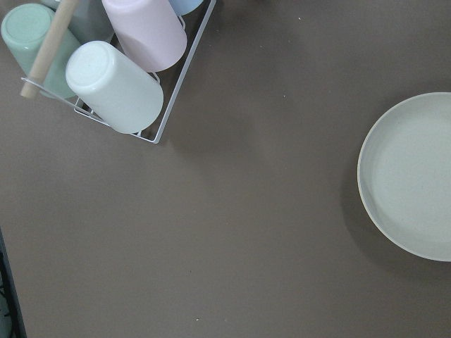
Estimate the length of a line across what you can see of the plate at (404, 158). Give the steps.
Physical size ≈ 17.9 cm
Opposite edges: (404, 101), (404, 248)
Size in the image = 248 − 101 = 147 px
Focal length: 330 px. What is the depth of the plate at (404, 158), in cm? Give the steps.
Distance from the camera = focal length × physical size ÷ size in the image = 330 × 17.9 ÷ 147 = 40.2 cm
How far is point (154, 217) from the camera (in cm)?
44.8
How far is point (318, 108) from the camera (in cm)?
43.5
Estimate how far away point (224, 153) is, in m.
0.45
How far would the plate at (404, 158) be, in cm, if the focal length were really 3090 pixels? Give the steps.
Distance from the camera = focal length × physical size ÷ size in the image = 3090 × 17.9 ÷ 147 = 376.3 cm
